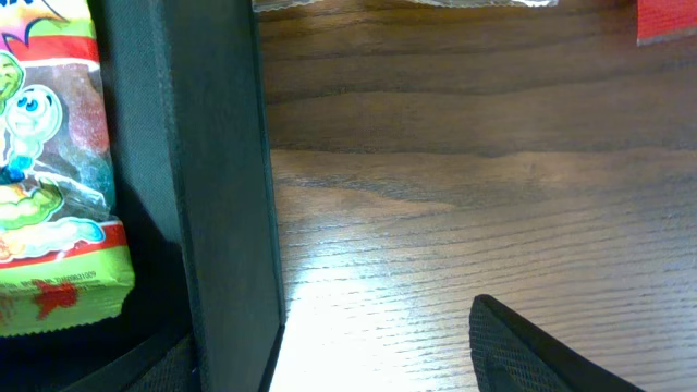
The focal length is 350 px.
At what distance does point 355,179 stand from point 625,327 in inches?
5.55

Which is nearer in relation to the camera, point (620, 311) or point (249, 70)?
point (249, 70)

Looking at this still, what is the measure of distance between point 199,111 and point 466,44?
113mm

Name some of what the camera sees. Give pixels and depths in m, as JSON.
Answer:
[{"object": "candy bag", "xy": [49, 163], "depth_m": 0.122}]

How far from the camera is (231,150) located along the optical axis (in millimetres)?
100

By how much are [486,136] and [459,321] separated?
0.268 ft

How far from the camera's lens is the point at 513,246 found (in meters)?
0.153

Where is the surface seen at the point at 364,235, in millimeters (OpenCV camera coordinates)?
(8, 18, 151)

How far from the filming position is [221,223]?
0.292 ft

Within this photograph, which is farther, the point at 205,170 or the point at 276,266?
the point at 276,266

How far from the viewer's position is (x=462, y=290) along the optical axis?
15.5 cm

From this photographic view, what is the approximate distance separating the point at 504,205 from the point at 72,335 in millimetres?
192

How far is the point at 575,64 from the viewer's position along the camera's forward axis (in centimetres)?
14.6

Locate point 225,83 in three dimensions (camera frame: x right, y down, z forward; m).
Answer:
(-0.034, -0.031, 0.100)

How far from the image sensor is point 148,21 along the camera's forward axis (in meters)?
0.135

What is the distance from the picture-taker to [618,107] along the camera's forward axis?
0.148 m

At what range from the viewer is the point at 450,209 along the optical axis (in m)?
0.151
